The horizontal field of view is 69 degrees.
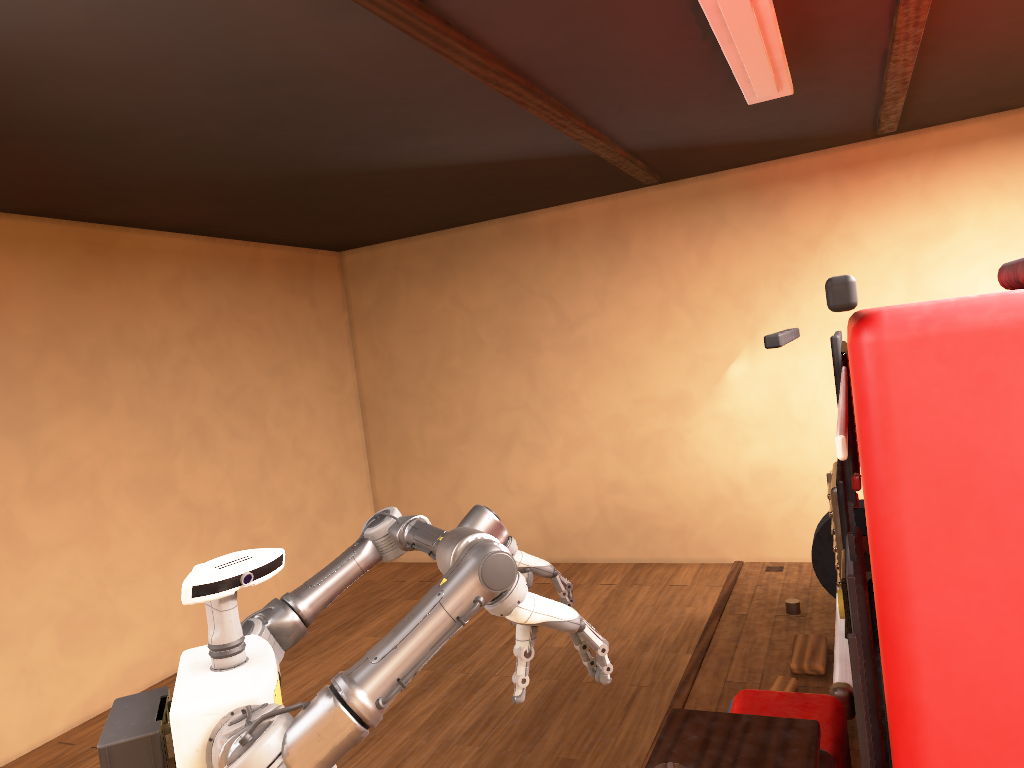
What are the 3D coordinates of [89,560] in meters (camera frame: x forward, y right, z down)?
(4.670, -2.648, 1.106)

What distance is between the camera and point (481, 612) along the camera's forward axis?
560.2 centimetres

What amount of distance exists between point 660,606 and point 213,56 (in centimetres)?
432.3

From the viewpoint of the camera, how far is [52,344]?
4.590 m

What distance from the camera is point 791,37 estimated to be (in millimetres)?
3213

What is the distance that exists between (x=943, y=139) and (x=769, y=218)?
1.228 meters

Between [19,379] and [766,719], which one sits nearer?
[766,719]

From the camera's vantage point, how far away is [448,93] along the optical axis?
3365 mm

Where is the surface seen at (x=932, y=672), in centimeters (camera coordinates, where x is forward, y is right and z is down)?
(103.4, 58.4, 40.0)

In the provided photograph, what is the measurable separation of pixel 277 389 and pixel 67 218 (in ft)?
6.954

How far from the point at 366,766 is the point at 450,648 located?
54.72 inches

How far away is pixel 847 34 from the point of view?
3.260 metres

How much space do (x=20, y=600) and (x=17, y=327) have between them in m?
1.584

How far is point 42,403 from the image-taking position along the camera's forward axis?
4.498 metres

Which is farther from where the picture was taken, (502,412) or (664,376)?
(502,412)

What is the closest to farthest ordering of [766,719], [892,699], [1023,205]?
[892,699] → [766,719] → [1023,205]

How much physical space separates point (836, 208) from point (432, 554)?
4.953 m

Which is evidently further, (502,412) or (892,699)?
(502,412)

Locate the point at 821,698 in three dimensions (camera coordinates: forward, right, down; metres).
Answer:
(2.310, 0.959, 0.975)

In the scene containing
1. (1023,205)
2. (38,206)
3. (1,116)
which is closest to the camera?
(1,116)

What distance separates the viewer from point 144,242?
5269mm

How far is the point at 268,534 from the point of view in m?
6.079

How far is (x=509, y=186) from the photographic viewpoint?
5388 millimetres
